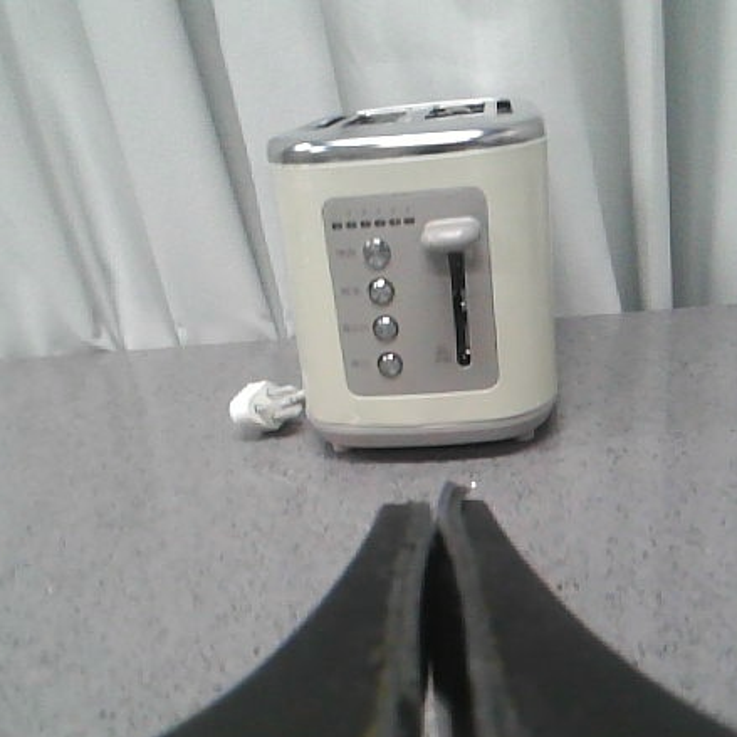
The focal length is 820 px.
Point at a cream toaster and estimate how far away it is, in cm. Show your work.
Position in the image: (413, 205)
Edges: (291, 287), (550, 263)
Size in the image = sqrt((550 - 291)**2 + (287 - 263)**2) = 260 px
Physical size ~ 13.9 cm
Depth = focal length * physical size / size in the image = 820 * 13.9 / 260 = 43.8 cm
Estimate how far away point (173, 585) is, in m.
0.381
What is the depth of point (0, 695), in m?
0.323
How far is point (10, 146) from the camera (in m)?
0.668
